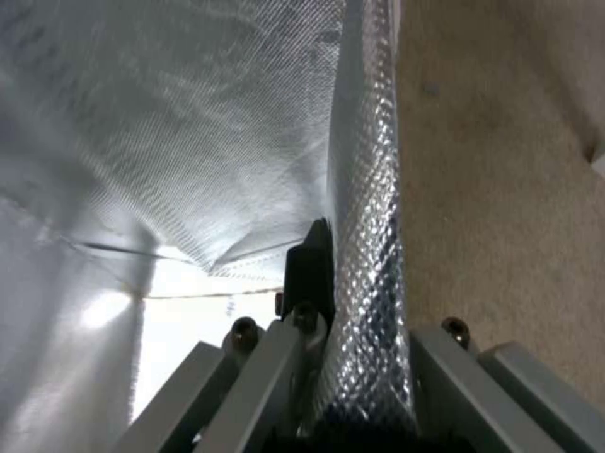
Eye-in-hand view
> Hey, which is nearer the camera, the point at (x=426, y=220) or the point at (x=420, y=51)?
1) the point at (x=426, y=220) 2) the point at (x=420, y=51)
1
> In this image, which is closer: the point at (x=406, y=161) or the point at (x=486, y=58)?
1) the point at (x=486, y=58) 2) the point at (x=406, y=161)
2
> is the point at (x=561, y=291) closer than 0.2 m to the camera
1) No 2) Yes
1
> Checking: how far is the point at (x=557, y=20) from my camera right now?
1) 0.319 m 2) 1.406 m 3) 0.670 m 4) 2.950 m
3
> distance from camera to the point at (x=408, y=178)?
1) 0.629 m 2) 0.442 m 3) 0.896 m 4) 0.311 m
2
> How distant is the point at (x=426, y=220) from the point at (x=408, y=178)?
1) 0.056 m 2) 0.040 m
1
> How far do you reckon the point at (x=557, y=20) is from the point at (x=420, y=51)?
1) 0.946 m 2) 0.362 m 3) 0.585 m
2
